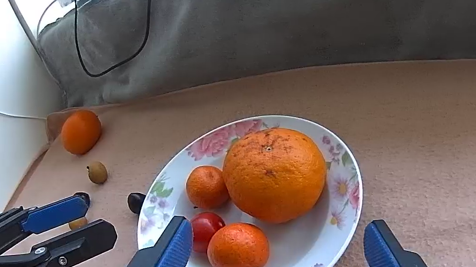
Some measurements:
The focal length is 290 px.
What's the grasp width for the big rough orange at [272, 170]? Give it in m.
0.068
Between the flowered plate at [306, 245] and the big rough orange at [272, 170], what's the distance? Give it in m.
0.056
